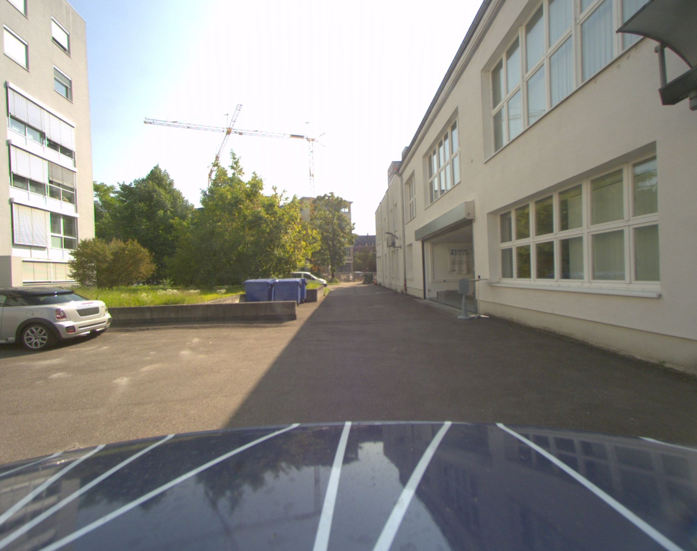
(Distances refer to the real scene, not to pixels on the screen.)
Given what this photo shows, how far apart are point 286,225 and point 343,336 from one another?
12.3m

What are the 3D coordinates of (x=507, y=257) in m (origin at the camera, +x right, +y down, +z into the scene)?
(4.74, -0.52, 8.81)

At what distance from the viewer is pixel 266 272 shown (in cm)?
1913

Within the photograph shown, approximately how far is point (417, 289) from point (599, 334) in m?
12.2

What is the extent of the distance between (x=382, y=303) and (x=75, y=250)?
20.8 meters

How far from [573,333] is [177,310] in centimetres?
1006

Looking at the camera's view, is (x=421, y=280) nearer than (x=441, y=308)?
No

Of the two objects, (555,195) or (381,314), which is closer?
(555,195)

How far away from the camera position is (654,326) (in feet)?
13.5

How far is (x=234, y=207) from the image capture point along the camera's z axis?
663 inches

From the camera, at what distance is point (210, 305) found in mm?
10249

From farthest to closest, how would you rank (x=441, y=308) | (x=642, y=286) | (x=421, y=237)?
1. (x=421, y=237)
2. (x=441, y=308)
3. (x=642, y=286)

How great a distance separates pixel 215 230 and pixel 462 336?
1566 cm

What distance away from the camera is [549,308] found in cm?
623

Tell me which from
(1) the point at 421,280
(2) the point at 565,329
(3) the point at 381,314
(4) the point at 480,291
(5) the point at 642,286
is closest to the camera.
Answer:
(5) the point at 642,286

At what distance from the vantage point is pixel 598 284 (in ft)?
17.7

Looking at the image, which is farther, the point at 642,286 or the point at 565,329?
the point at 565,329

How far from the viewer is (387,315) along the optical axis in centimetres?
1127

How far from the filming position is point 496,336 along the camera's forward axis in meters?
8.62

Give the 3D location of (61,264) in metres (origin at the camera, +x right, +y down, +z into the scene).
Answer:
(-17.98, -0.70, 18.45)

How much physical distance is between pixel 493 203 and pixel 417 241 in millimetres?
7186

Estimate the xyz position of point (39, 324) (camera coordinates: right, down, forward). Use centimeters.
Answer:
(-671, 107, 642)

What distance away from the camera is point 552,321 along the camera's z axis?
20.3ft
